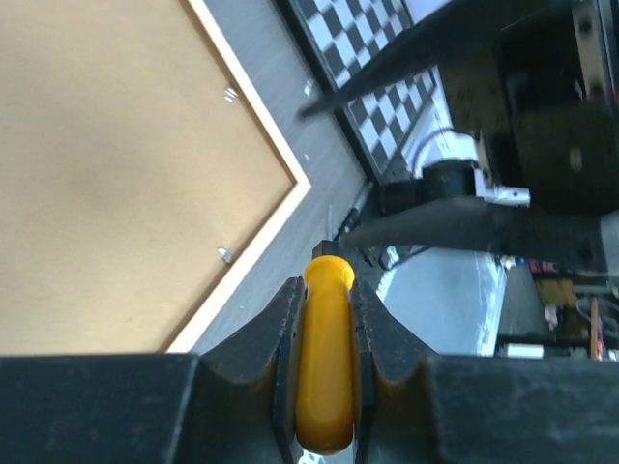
Q1. Looking at this photo, is the surface at (x=232, y=342) farther from the camera than the surface at (x=610, y=444)?
A1. Yes.

Q2. Guess how far the surface at (x=410, y=348) is from the lens. Use a full sentence.
A2. The surface at (x=410, y=348) lies at roughly 0.082 m from the camera.

Q3. Depth reading at the surface at (x=41, y=103)? Use a full sentence.
A3. The camera is separated from the surface at (x=41, y=103) by 0.275 m.

